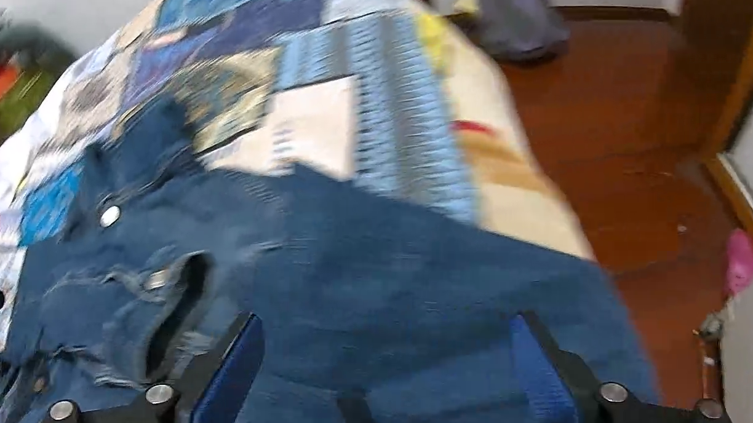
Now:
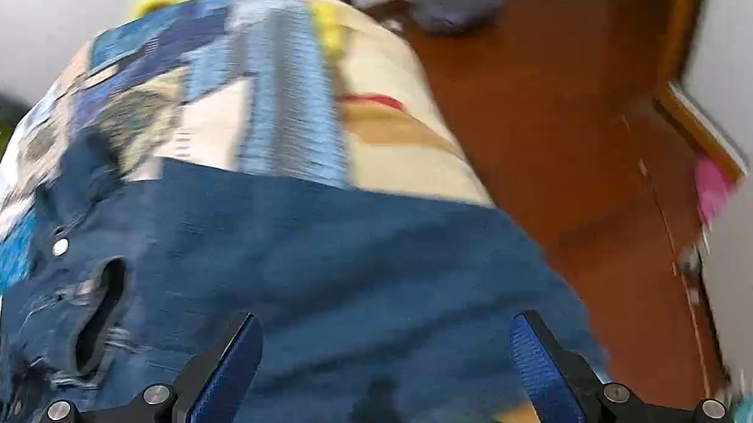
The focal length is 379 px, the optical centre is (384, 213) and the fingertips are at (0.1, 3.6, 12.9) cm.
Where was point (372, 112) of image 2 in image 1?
[484, 143]
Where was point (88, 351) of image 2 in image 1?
[158, 358]
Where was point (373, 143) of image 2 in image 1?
[495, 180]
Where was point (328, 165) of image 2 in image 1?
[457, 197]
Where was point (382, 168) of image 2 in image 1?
[512, 211]
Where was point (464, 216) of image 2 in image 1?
[579, 273]
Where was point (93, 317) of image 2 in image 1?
[168, 318]
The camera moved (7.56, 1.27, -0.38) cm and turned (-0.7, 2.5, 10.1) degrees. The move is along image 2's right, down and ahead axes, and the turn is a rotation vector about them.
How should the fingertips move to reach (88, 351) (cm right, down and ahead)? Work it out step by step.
Same point in image 1: (158, 358)
Lens distortion: too large to triangulate
Depth by eye ≈ 18.8 cm
Right of the camera ≈ -20.5 cm
Down from the camera ≈ 9.6 cm
From the fingertips = (right, down, depth) - fingertips = (-20.5, 9.6, 18.8) - (0.1, 3.6, 12.9) = (-20.6, 6.0, 5.9) cm
Would the fingertips close on that exact spot? no
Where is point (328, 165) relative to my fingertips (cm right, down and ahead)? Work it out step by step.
Same point in image 1: (457, 197)
Lens distortion: small
Corrected for the turn = (457, 197) rotated by (0.7, -2.5, -10.1) degrees = (436, 181)
Disparity in x = 436 - 328 = 108 px
Pixels from centre = 436 - 384 = 52 px
Depth = (focal length × move right - pixels from centre × move ahead) / disparity = (379 × 7.56 - 52 × (-0.38)) / 108 = (2865.24 - (-19.76)) / 108 = 2885 / 108 = 26.7 cm
Right of the camera = (x - centre x) × depth / focal length = (328 - 384) × 26.7 / 379 = -3.9 cm
Down from the camera = (y - centre y) × depth / focal length = (165 - 213) × 26.7 / 379 = -3.4 cm
From the fingertips = (right, down, depth) - fingertips = (-3.9, -3.4, 26.7) - (0.1, 3.6, 12.9) = (-4.0, -7.0, 13.8) cm
Would the fingertips close on that exact spot? no
